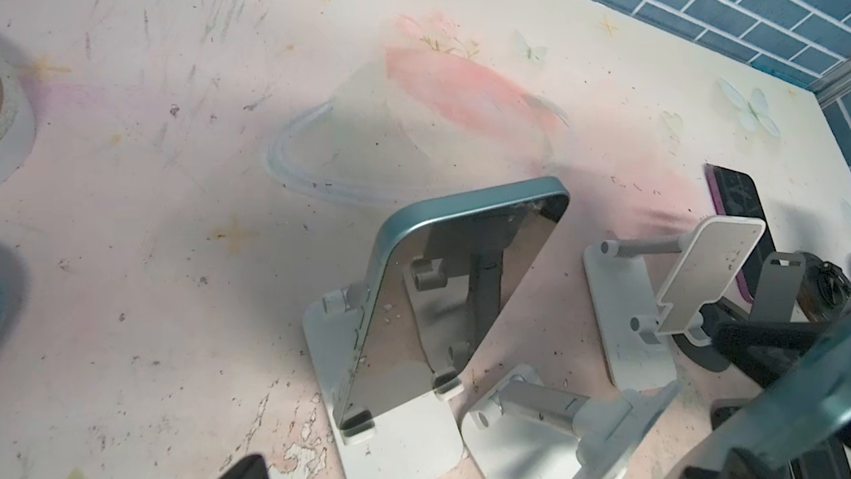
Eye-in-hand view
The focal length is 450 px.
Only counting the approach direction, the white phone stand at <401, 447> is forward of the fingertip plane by 0.113 meters.
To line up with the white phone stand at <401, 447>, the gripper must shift left.
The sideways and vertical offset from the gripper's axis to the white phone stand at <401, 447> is 0.049 meters left and 0.140 meters down.
